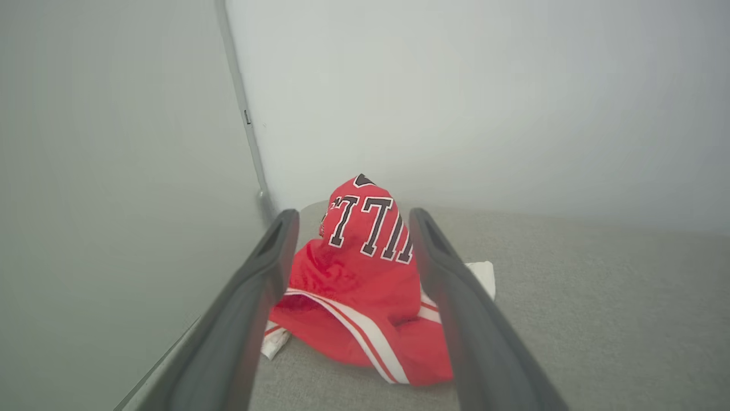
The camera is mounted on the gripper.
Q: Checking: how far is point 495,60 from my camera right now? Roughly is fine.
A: 51 cm
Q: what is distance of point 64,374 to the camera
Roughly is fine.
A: 38 cm
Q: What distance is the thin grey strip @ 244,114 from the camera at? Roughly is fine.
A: 70 cm
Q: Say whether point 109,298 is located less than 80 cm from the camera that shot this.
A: yes
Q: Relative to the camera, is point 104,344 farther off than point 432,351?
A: yes
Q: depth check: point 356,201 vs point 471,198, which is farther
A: point 471,198
